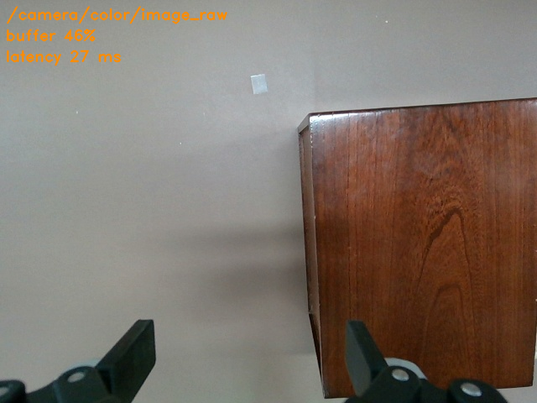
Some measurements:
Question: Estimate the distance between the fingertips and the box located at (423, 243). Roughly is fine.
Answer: 27cm

